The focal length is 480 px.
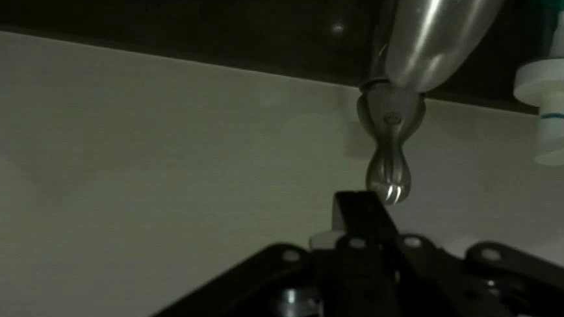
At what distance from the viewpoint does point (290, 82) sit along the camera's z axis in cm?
48.2

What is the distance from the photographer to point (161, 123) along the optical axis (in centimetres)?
49.0

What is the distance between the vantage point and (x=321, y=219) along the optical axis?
18.54 inches

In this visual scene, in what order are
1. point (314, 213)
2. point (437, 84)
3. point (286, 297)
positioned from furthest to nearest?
point (314, 213)
point (437, 84)
point (286, 297)

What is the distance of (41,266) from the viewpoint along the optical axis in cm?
46.9

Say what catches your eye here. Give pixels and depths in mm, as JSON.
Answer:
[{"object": "spout", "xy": [442, 13], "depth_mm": 173}, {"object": "handle", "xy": [390, 143], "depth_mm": 335}]

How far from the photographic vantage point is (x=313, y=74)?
469 millimetres

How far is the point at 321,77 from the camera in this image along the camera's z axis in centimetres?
47.1

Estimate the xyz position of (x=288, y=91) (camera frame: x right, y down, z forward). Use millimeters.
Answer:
(7, -67, 481)

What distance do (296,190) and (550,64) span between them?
0.24 m

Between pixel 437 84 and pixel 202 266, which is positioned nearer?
pixel 437 84

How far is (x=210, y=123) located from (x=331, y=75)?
0.13 metres

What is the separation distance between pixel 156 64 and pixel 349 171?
22.7 cm

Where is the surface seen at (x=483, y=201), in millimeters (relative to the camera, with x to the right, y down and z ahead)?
(191, 41, 455)

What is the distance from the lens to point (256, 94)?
0.48 m

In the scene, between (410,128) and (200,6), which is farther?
(200,6)

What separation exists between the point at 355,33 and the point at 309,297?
38.2 centimetres

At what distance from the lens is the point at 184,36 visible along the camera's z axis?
0.48m
